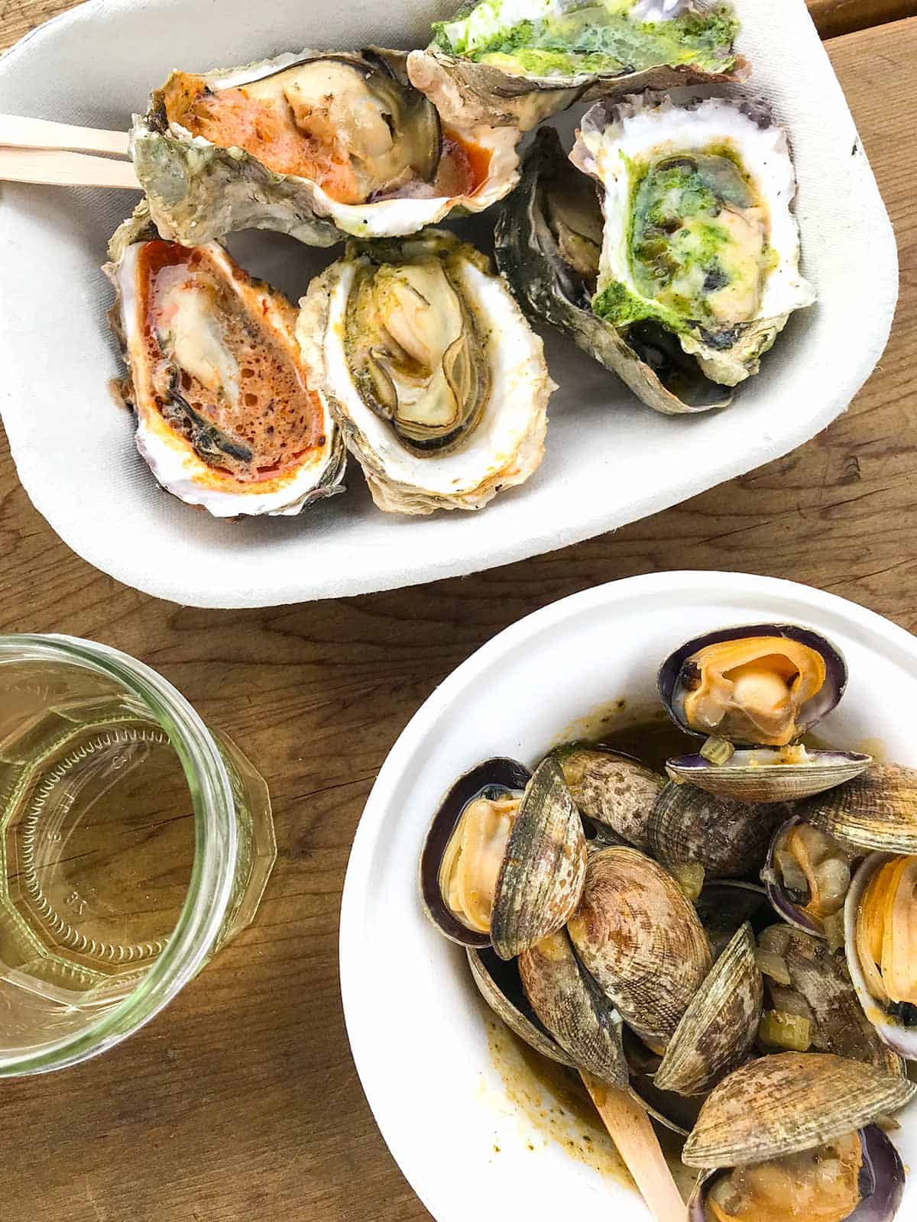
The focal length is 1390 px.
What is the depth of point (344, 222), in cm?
34.0
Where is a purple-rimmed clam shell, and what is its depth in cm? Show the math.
Position in the image: (770, 774)
Edge pixels: (672, 776), (868, 767)
Size in the image = √((868 − 672)² + (776 − 767)²) = 196 px
Physical size ≈ 4.3 cm
Distance from the camera = focal length × physical size / size in the image = 1390 × 4.3 / 196 = 30.5 cm
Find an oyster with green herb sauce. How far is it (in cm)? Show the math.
Position in the image: (696, 226)
Edge pixels: (652, 95), (745, 378)
Size in the image = √((745 − 652)² + (378 − 95)²) = 298 px
Physical size ≈ 7.5 cm
Distance from the camera = focal length × physical size / size in the image = 1390 × 7.5 / 298 = 35.0 cm
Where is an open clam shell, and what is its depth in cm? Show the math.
Position in the image: (641, 941)
Edge pixels: (609, 848), (668, 1042)
Size in the image = √((668 − 609)² + (1042 − 848)²) = 203 px
Physical size ≈ 4.5 cm
Distance from the camera = focal length × physical size / size in the image = 1390 × 4.5 / 203 = 30.8 cm
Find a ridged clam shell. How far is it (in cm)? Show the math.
Position in the image: (539, 867)
Edge pixels: (513, 957), (556, 764)
Size in the image = √((556 − 513)² + (957 − 764)²) = 198 px
Physical size ≈ 4.3 cm
Distance from the camera = focal length × physical size / size in the image = 1390 × 4.3 / 198 = 30.2 cm
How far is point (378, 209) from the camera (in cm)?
34.0
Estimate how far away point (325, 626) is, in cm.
36.9
